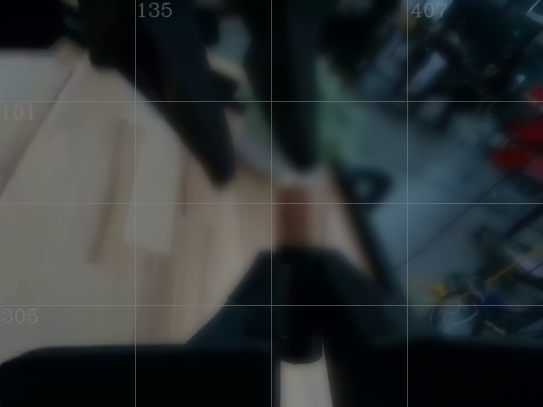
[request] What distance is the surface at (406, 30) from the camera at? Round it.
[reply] 4.3 metres.
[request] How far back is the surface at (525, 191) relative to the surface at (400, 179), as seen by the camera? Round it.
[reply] 0.7 metres.
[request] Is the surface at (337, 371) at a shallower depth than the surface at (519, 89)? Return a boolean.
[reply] True
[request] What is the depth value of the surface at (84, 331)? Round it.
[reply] 0.2 metres.
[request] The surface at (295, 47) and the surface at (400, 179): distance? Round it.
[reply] 3.2 metres.
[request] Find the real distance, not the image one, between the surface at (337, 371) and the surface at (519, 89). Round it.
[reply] 5.1 metres.
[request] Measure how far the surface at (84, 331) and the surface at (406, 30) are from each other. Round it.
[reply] 4.8 metres.
